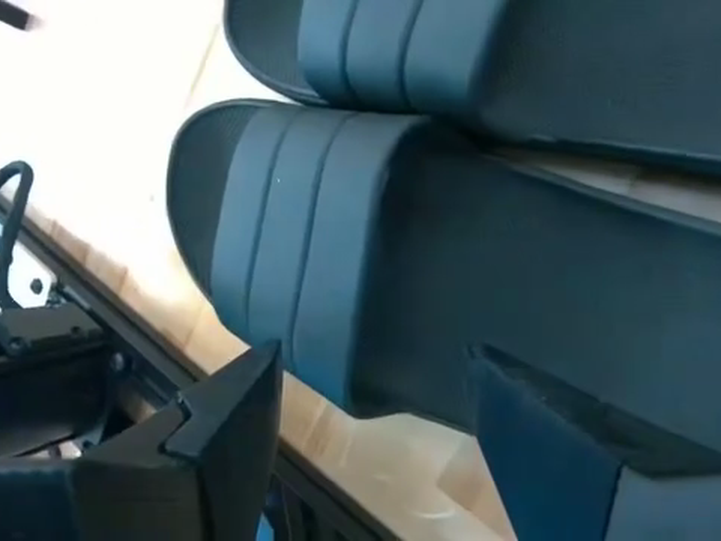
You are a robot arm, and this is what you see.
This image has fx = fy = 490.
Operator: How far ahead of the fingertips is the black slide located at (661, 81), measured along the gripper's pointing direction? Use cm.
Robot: 4.1 centimeters.
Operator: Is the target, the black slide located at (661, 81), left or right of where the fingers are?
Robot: Right.
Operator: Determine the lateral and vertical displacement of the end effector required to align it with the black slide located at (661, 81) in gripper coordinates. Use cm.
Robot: 7.7 centimeters to the right, 6.0 centimeters up.
